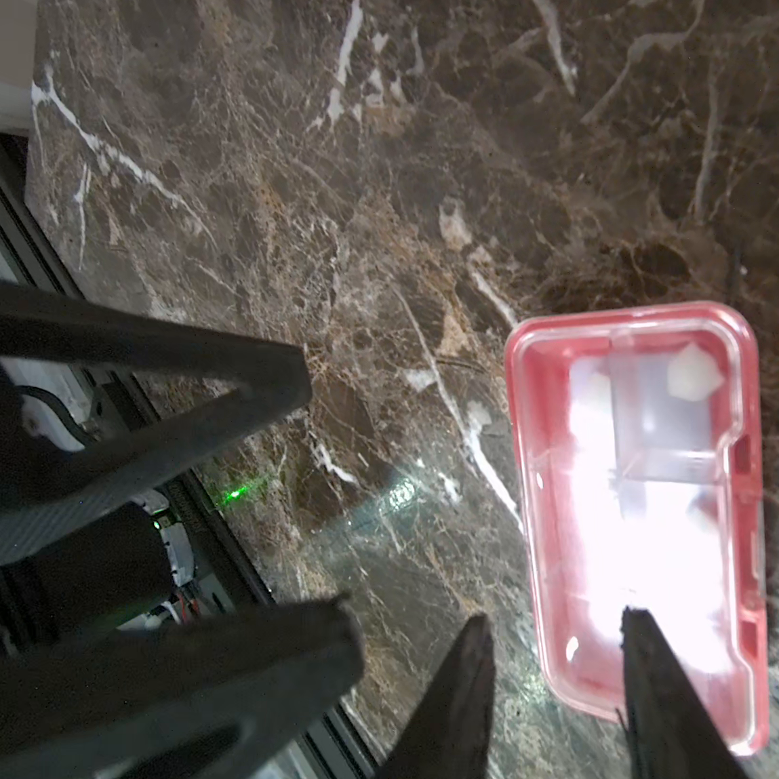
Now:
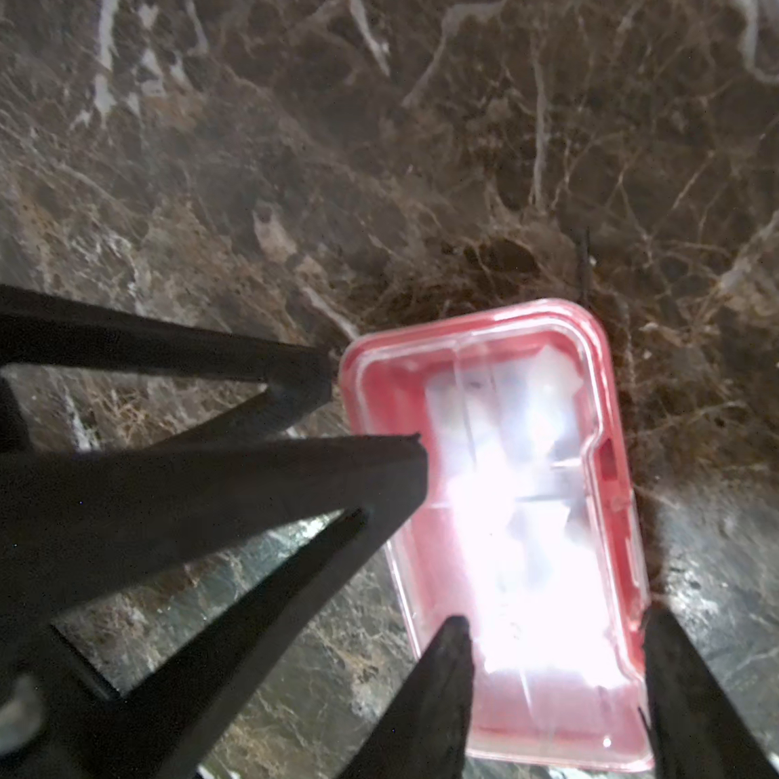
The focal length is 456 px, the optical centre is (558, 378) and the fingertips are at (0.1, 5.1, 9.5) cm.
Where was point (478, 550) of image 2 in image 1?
[599, 522]
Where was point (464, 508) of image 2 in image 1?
[592, 480]
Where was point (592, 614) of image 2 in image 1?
[706, 596]
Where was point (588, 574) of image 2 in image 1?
[708, 558]
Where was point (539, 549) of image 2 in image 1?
[660, 527]
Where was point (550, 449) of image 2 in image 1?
[683, 438]
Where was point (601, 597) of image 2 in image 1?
[718, 582]
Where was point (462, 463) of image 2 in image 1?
[598, 440]
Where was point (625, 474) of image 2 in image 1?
[758, 471]
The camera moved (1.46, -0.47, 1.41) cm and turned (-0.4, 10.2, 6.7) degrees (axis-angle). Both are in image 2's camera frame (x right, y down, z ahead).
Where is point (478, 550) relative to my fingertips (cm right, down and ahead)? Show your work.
In image 1: (599, 522)
Lens distortion: small
With the camera's turn undone = (599, 522) rotated by (0.4, -10.2, -6.7) degrees = (534, 517)
Shift in x = 534 − 478 = 56 px
Pixels from centre = 534 − 558 = -24 px
Depth = (focal length × move right − pixels from centre × move ahead) / shift = (456 × 1.46 − (-24) × 1.41) / 56 = (665.76 − (-33.84)) / 56 = 699.6 / 56 = 12.5 cm
Right of the camera ≈ -2.2 cm
Down from the camera ≈ 4.4 cm
From the fingertips = (right, down, depth) − fingertips = (-2.2, 4.4, 12.5) − (0.1, 5.1, 9.5) = (-2.3, -0.7, 3.0) cm
Between the fingers? no
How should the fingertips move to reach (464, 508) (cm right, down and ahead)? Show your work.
In image 1: (592, 480)
Lens distortion: small
With the camera's turn undone = (592, 480) rotated by (0.4, -10.2, -6.7) degrees = (522, 477)
Shift in x = 522 − 464 = 58 px
Pixels from centre = 522 − 558 = -36 px
Depth = (focal length × move right − pixels from centre × move ahead) / shift = (456 × 1.46 − (-36) × 1.41) / 58 = (665.76 − (-50.76)) / 58 = 716.52 / 58 = 12.4 cm
Right of the camera ≈ -2.5 cm
Down from the camera ≈ 3.3 cm
From the fingertips = (right, down, depth) − fingertips = (-2.5, 3.3, 12.4) − (0.1, 5.1, 9.5) = (-2.6, -1.8, 2.9) cm
Between the fingers? no
